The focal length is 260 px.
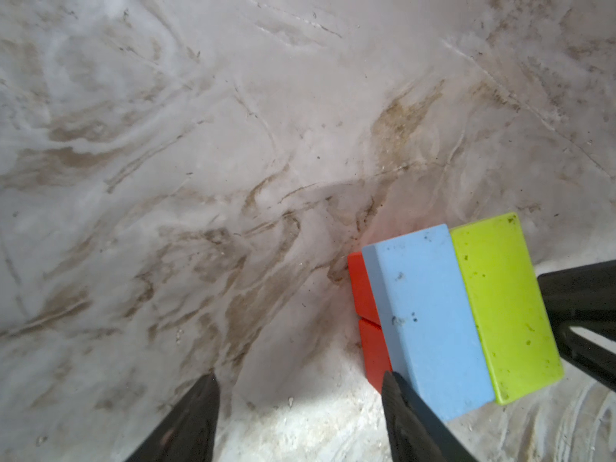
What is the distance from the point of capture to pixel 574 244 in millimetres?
160

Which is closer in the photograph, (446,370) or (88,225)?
(446,370)

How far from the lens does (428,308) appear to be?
91 mm

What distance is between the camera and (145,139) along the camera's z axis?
125 mm

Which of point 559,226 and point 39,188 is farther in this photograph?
point 559,226

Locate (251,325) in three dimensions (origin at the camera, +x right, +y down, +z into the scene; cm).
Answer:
(-2.7, 4.3, 12.2)

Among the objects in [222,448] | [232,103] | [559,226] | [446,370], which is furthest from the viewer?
[559,226]

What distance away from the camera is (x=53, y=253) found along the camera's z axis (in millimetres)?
112

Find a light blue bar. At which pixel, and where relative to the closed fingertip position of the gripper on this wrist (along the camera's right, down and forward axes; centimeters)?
[429, 316], offset (4.5, -2.7, -0.1)

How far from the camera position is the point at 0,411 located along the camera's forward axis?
10.1cm

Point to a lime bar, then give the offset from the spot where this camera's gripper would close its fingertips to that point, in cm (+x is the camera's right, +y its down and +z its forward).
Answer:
(505,304), offset (7.6, -3.0, 0.5)

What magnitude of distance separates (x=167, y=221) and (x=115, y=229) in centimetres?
2.2

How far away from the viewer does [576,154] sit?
16.8 centimetres

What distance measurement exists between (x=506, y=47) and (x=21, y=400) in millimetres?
303

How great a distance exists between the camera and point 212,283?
12.1cm

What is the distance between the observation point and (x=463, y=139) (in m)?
0.156

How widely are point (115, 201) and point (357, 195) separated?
0.384 feet

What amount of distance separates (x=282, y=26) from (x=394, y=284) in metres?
0.139

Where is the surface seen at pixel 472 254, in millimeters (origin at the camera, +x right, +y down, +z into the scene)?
(61, 8, 97)
